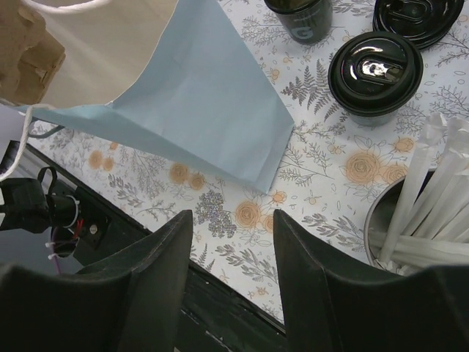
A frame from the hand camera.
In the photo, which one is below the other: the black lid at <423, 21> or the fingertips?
The fingertips appear below the black lid at <423, 21> in the photo.

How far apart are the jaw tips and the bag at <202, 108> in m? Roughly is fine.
That's about 0.12 m.

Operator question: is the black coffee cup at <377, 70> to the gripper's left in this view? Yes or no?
no

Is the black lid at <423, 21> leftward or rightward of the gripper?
Right, that's it.

